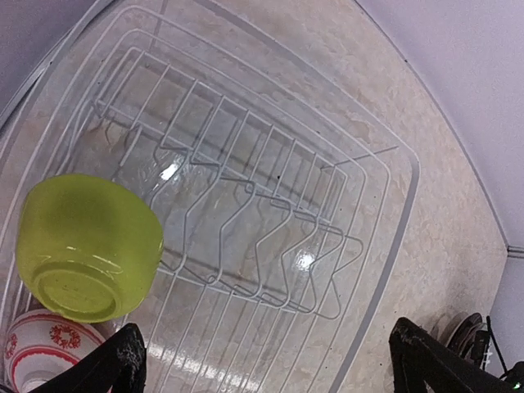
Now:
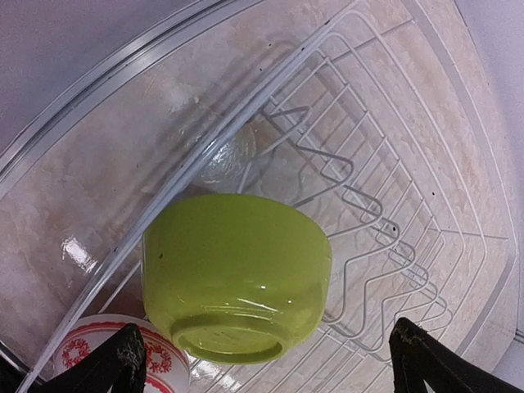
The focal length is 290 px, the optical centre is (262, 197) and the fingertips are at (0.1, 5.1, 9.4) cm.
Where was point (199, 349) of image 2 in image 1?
[68, 310]
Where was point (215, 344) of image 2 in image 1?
[74, 302]
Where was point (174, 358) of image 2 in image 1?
[83, 336]
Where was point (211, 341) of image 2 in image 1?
[69, 298]
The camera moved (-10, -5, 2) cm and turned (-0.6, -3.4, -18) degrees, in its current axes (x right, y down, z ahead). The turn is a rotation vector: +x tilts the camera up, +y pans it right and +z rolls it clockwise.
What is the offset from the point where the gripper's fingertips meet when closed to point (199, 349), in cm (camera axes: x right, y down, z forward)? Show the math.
In image 1: (68, 310)
Lens distortion: too large to triangulate
Depth by eye: about 13.9 cm
Right of the camera: about -3.4 cm
Down from the camera: about 8.2 cm
From the fingertips = (right, down, depth) - fingertips = (-3.4, 8.2, 13.9) - (0.1, 5.1, 9.4) = (-3.5, 3.1, 4.5) cm
Between the fingers? no
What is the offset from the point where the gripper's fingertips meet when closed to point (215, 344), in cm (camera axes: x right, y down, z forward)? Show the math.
In image 1: (74, 302)
Lens distortion: too large to triangulate
Depth by eye: about 13.5 cm
Right of the camera: about -2.4 cm
Down from the camera: about 7.6 cm
From the fingertips = (right, down, depth) - fingertips = (-2.4, 7.6, 13.5) - (0.1, 5.1, 9.4) = (-2.5, 2.5, 4.1) cm
Between the fingers? no
